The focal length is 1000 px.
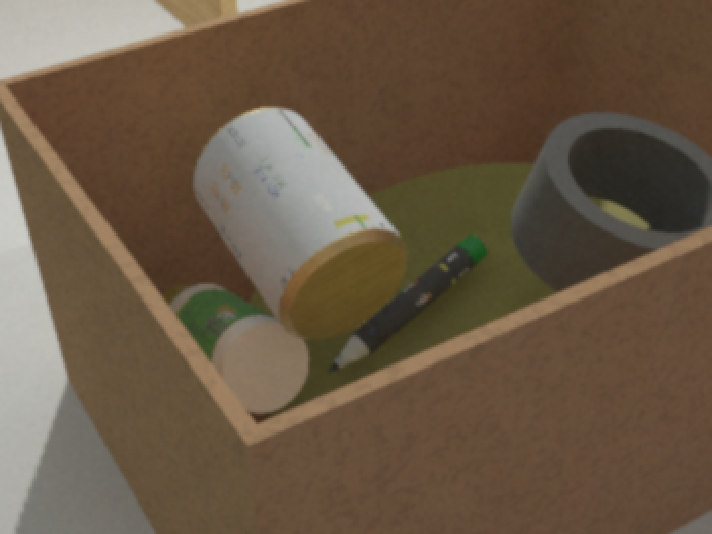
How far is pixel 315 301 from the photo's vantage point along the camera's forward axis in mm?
491

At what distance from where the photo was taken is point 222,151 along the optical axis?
52.3 centimetres

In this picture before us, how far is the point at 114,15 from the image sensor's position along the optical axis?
2.70m

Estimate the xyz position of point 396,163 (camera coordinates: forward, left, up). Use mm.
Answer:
(714, -28, 72)

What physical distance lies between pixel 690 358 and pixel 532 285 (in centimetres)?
14.0

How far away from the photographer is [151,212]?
24.38 inches

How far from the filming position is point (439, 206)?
665mm

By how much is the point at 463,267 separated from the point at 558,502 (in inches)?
6.63

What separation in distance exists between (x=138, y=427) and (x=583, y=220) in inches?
9.36

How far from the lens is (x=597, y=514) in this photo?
1.645 feet

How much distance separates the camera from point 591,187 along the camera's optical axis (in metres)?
0.57

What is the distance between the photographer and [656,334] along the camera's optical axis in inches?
17.00

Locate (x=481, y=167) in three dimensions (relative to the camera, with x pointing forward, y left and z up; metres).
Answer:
(0.670, -0.082, 0.064)
